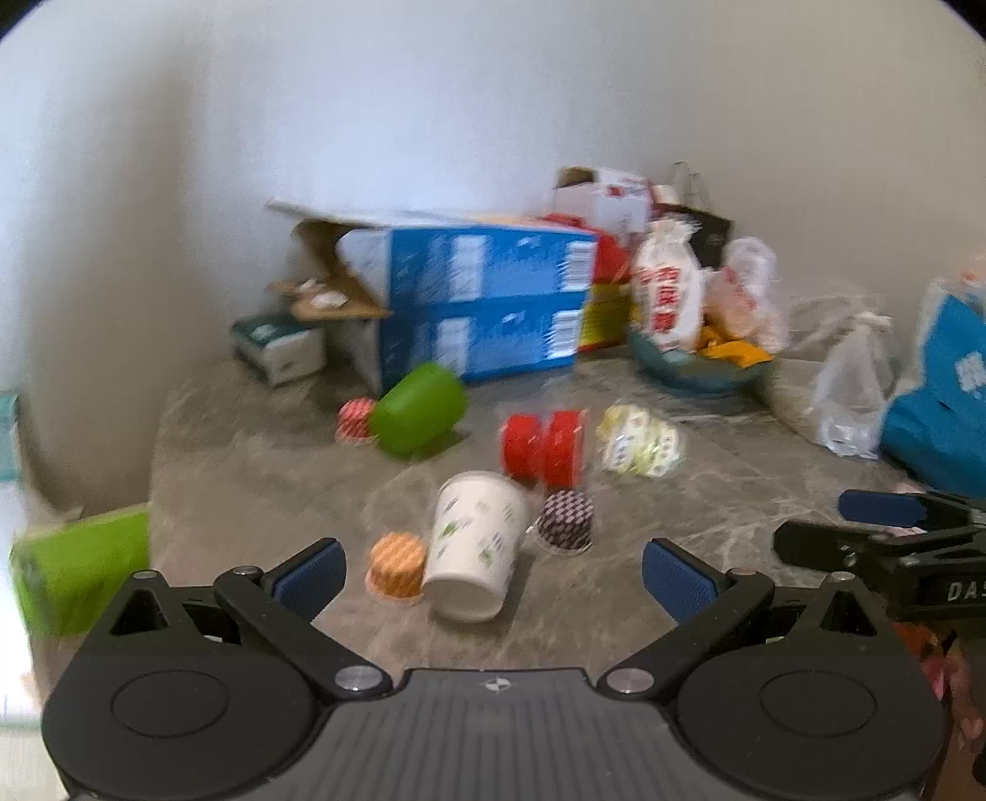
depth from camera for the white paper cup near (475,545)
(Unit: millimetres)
I'd estimate 271 mm.

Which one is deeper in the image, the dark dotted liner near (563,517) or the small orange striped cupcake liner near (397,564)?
I'd go with the dark dotted liner.

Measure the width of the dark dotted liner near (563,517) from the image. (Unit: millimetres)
I'd say 43 mm.

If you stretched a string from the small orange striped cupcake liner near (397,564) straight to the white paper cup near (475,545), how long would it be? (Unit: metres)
My estimate is 0.056 m.

